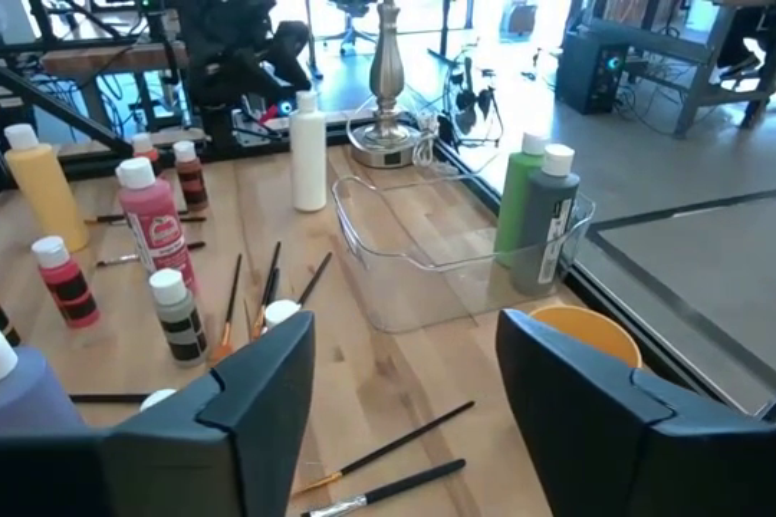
Could you tell me how far to the left or right the grey bottle at (x=555, y=184) is from the fingers?
A) left: 16.5 cm B) right: 16.5 cm
Answer: B) right: 16.5 cm
Along the approach axis only, how far from the fingertips to the grey bottle at (x=555, y=184)?
A) 35.0 cm B) 25.0 cm
Answer: A) 35.0 cm
Relative to where the hand is now, is the green paint bottle at (x=526, y=160) left or right?
A) left B) right
Answer: B) right
Is the orange cup at (x=578, y=322) less than 50 cm from the gripper's fingertips?
A) Yes B) No
Answer: A) Yes
